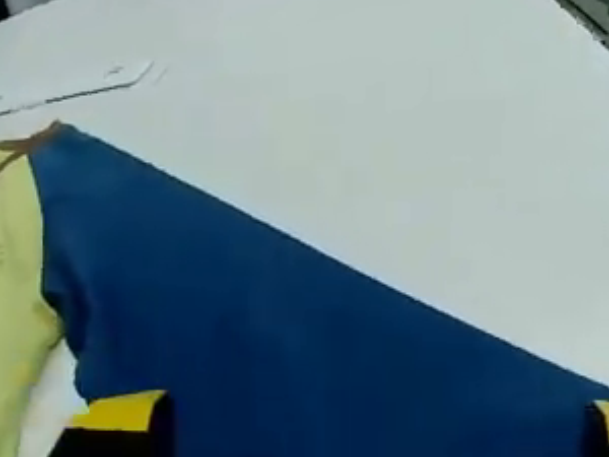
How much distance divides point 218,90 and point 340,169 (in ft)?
0.481

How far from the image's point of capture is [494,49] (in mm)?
326

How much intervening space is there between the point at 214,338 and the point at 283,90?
0.204 meters

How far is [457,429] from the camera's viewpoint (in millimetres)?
132

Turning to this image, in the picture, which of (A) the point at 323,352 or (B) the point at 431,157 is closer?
(A) the point at 323,352

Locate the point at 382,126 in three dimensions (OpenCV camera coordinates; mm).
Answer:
(49, -64, 262)

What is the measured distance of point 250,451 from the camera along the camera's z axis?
0.455ft

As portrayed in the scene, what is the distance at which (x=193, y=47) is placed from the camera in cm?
40.3

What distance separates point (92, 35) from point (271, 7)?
0.892 ft

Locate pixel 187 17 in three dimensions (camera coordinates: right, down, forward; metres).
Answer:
(-0.157, -0.262, 0.483)

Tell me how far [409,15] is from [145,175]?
1.028ft

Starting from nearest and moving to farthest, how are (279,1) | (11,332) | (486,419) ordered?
(486,419) < (11,332) < (279,1)

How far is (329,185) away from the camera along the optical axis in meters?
0.230

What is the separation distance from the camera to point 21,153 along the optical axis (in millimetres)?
297

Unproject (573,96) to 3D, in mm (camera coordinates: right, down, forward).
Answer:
(200, -99, 265)

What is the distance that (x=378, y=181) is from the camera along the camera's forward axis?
0.745 feet

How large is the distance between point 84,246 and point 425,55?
0.293 meters

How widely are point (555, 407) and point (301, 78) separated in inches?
11.12

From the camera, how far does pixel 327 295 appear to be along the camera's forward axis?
17.9 cm

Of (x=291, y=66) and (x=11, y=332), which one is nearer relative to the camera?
(x=11, y=332)

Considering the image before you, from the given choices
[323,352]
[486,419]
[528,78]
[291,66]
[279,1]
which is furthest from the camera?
[279,1]

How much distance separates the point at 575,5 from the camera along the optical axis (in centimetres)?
229.4

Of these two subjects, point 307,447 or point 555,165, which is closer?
point 307,447
